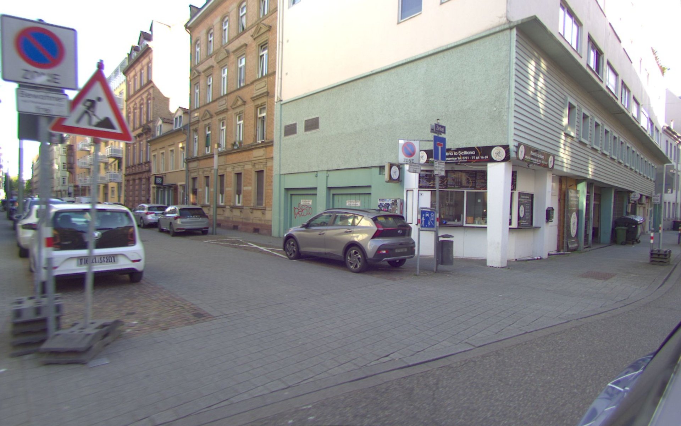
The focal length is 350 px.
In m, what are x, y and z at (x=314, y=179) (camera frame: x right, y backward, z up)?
(-0.95, -15.48, 1.26)

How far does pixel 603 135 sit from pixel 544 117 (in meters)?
7.06

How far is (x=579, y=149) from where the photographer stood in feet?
43.7

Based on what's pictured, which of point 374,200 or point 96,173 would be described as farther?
point 96,173

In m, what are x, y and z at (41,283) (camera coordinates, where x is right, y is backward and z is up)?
(-4.78, -5.72, -1.16)

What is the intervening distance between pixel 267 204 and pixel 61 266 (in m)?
12.5

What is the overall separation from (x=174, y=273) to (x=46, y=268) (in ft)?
7.95

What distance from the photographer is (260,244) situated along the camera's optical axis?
13.7m

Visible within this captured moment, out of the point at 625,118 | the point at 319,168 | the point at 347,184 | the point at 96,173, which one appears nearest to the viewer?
the point at 347,184

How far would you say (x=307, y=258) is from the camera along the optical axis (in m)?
10.3

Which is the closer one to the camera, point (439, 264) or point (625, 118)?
point (439, 264)

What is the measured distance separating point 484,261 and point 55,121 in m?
10.2

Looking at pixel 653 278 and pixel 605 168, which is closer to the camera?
pixel 653 278

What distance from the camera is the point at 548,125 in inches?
431

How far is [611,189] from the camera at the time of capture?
62.9ft

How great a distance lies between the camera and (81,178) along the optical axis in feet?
182

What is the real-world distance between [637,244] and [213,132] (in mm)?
24809

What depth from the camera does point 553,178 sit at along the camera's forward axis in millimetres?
12321

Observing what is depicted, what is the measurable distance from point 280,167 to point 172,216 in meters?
5.62

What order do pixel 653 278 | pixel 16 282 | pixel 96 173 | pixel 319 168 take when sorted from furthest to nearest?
pixel 96 173 > pixel 319 168 > pixel 653 278 > pixel 16 282

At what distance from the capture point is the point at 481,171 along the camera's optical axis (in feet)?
36.8

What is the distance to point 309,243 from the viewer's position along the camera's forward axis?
9.66 m

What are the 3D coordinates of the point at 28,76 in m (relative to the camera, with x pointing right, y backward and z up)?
(-2.93, -3.36, 1.21)
